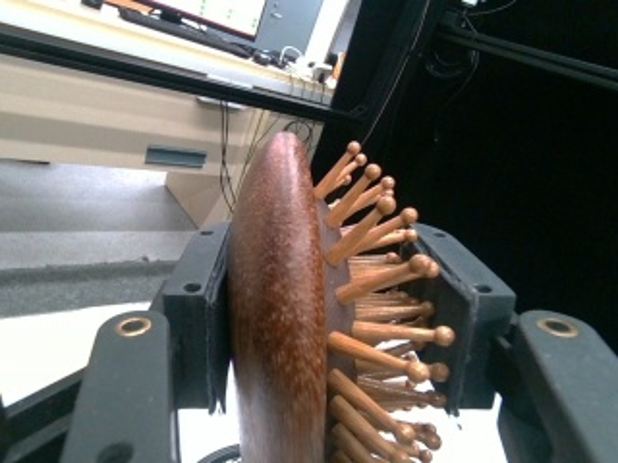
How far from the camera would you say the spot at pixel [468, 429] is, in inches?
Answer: Roughly 15.9 in.
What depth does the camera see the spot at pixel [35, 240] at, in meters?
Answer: Maybe 1.333 m.
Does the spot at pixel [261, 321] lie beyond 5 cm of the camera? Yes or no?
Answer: Yes.
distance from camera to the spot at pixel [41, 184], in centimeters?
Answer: Approximately 163.3 cm.
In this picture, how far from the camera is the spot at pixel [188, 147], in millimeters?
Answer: It's roughly 1398 mm from the lens.
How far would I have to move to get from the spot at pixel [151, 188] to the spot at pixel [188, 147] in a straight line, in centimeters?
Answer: It's about 66.1 cm.
